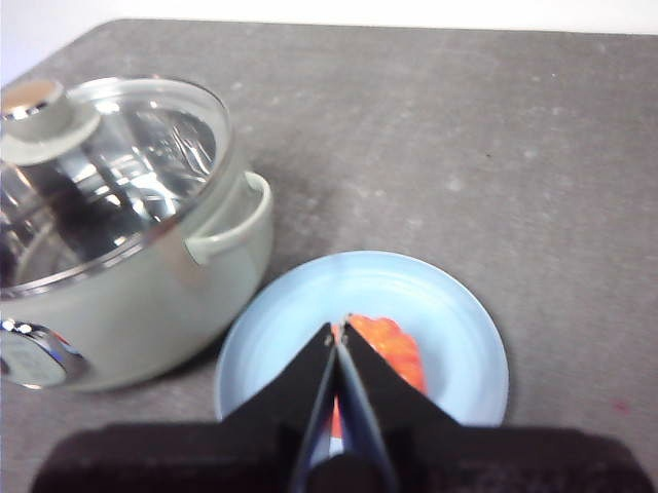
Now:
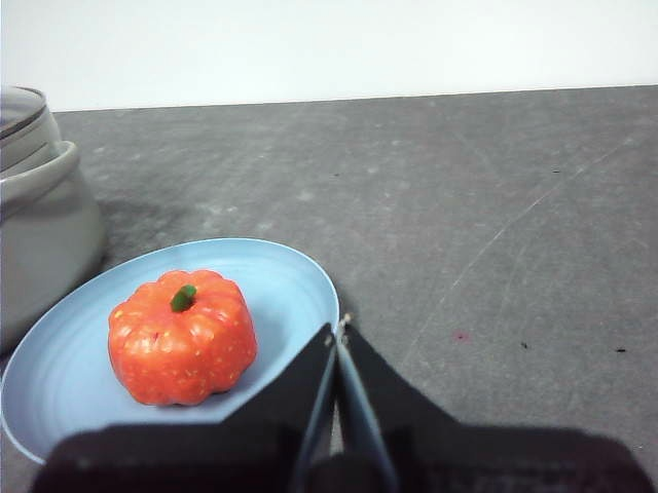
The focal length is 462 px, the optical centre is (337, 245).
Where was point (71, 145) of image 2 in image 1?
[265, 186]
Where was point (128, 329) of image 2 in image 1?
hidden
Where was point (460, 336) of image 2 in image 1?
[621, 406]
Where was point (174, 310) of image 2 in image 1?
hidden
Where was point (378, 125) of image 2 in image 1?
[536, 79]
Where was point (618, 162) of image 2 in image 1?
out of view
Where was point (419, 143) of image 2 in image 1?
[586, 115]
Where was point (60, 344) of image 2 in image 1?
[251, 348]
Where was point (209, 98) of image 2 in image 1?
[340, 16]
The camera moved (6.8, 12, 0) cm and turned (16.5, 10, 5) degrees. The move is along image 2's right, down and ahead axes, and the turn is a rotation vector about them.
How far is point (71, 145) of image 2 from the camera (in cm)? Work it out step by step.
Match in image 1: (265, 186)
Lens distortion: small
With the camera's turn undone = (265, 186) rotated by (-16.5, -10, -5) degrees = (179, 331)
Shift in y = 331 - 145 = 186 px
Pixels from centre = 331 - 245 = 86 px
Depth = (focal length · move down - pixels from centre · move ahead) / shift = (462 · 12 - 86 · 0) / 186 = (5544 - 0) / 186 = 5544 / 186 = 29.8 cm
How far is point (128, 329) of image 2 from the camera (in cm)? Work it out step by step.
Match in image 1: hidden, so can't triangulate
Estimated depth ≈ 24.5 cm
